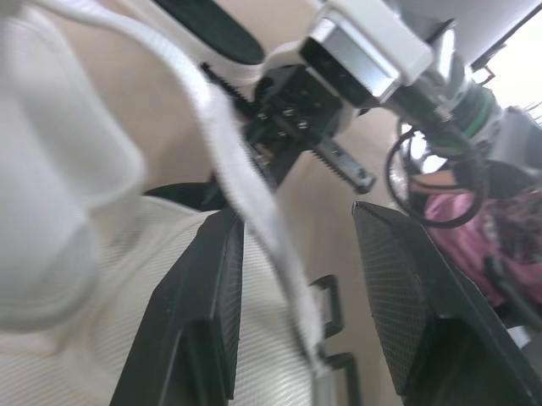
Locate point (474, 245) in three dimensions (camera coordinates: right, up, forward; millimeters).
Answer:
(544, -118, 893)

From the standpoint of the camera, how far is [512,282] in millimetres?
821

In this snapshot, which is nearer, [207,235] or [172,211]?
[207,235]

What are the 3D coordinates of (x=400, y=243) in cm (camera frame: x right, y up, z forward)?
(2.7, -0.9, 7.1)

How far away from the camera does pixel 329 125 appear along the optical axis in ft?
0.61

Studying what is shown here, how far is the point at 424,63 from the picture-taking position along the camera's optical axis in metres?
0.14

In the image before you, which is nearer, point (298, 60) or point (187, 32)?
point (298, 60)

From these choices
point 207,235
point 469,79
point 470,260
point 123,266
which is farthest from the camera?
point 470,260

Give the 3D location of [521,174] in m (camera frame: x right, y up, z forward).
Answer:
(0.215, 0.024, 0.287)

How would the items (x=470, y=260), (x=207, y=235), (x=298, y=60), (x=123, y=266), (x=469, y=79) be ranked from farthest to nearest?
(x=470, y=260), (x=469, y=79), (x=298, y=60), (x=123, y=266), (x=207, y=235)

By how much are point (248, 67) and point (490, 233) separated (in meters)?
0.88

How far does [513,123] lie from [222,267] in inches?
12.29

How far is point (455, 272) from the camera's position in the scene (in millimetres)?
64

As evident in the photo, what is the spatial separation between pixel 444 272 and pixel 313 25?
12.1 centimetres

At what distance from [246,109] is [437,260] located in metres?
0.15

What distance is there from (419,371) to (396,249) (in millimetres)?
24

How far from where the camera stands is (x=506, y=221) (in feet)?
2.97

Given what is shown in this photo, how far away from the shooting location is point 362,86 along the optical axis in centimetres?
14.4

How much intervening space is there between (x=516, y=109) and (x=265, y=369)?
1.040ft

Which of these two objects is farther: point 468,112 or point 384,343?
point 468,112

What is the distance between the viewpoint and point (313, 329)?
89 millimetres

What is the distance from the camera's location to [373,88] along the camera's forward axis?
142 mm

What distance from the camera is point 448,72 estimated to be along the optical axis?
23.9cm
